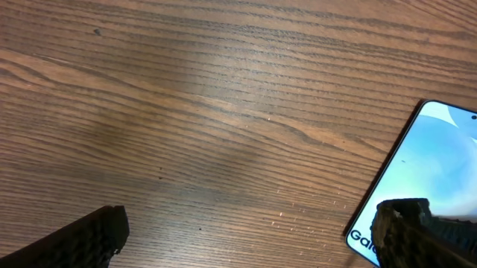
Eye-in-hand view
**Question:** Check whether the phone sits less than 10 cm away from the jaw tips.
a. No
b. Yes
**Answer:** a

